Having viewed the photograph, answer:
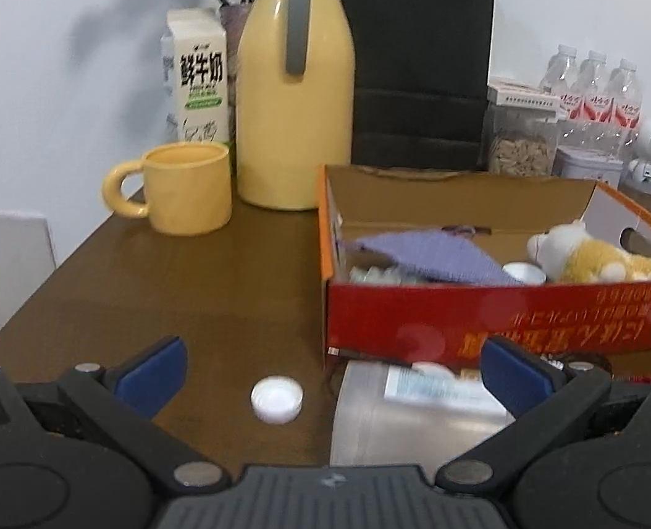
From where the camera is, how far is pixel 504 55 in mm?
655

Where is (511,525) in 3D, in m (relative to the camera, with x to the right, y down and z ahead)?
(0.024, 0.035, 0.050)

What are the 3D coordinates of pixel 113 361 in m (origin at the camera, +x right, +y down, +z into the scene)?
(-0.146, 0.069, 0.292)

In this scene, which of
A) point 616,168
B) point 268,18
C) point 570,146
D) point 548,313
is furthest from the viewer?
point 570,146

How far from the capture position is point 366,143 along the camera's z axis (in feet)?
2.06

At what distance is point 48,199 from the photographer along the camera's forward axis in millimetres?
826

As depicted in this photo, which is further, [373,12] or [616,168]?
[616,168]

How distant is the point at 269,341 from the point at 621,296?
0.820 ft

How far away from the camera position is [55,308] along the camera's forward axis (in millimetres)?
339

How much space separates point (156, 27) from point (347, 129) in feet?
1.36

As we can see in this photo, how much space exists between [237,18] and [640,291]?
0.55m

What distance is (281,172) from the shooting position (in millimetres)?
503

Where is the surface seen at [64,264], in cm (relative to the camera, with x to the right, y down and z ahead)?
(-25.4, 0.5, 39.9)

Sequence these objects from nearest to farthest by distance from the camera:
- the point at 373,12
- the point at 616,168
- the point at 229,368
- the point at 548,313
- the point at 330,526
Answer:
the point at 330,526 → the point at 548,313 → the point at 229,368 → the point at 373,12 → the point at 616,168

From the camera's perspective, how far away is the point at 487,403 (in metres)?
0.19

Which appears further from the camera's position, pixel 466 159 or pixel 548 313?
pixel 466 159

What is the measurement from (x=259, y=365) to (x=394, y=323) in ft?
0.32

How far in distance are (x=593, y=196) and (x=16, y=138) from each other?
1.01 meters

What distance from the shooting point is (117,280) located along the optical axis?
0.38 metres

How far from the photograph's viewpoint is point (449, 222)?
0.49 meters

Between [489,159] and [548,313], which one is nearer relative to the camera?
[548,313]

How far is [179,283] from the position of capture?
0.39 metres

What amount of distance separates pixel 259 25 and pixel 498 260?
350 mm
